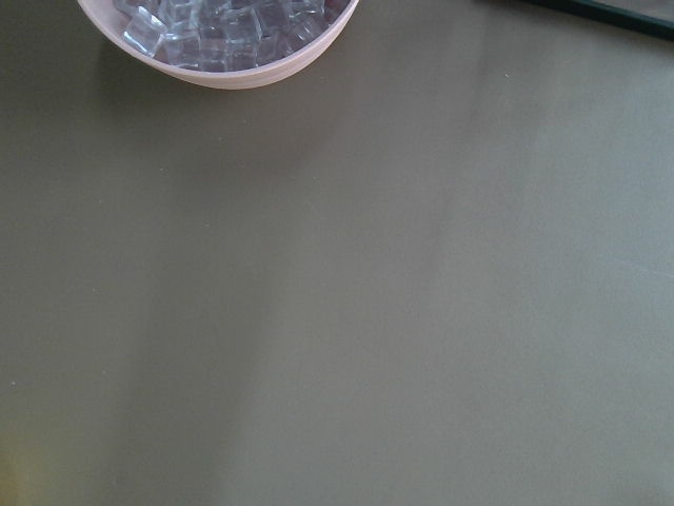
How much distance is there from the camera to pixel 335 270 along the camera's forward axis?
0.38m

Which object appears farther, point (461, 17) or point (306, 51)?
point (461, 17)

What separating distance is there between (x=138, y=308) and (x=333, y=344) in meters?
0.15

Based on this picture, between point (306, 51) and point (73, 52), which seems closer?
point (306, 51)

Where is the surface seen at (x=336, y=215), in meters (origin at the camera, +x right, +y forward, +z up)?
(-0.001, 0.382, 0.028)

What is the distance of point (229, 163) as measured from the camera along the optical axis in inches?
15.08

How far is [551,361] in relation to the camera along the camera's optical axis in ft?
1.25

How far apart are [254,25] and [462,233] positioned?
0.704ft

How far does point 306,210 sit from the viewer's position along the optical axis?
382mm

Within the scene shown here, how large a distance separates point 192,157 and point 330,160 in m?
0.11

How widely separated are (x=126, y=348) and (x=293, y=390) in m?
0.13

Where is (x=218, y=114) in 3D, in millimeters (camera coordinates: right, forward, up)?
(-94, 384, 108)

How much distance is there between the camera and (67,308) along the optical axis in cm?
37.9

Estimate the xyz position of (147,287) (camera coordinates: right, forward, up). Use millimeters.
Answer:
(-148, 380, -28)

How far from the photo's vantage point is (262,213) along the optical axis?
0.38 metres

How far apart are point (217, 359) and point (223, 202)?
122 millimetres

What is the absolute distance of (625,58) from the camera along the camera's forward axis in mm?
387

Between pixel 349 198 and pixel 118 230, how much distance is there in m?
0.18

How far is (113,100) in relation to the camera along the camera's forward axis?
384mm

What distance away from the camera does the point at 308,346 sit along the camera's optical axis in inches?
14.93
